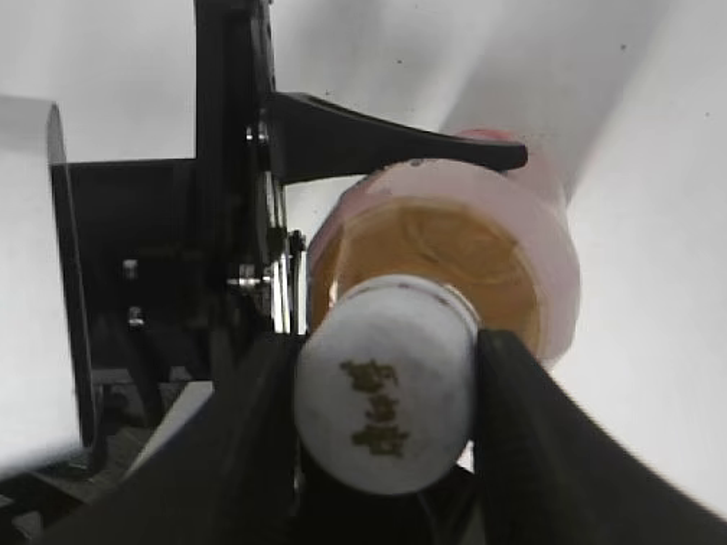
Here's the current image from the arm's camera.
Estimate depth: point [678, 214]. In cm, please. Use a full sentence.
From the viewpoint of this photo, point [678, 214] is 29.5 cm away.
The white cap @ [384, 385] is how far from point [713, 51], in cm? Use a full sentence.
The 3D distance between point [713, 51] and the white cap @ [384, 385] comes to 24.3 cm.
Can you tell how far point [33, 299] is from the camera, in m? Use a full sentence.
The range from the camera to point [33, 299] is 0.126 m.
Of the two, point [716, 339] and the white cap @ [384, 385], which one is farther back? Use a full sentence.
Given point [716, 339] and the white cap @ [384, 385], the farther one from the lens is point [716, 339].
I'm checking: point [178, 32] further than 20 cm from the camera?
Yep.
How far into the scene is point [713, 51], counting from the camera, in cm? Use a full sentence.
Point [713, 51] appears at a camera distance of 27.6 cm.
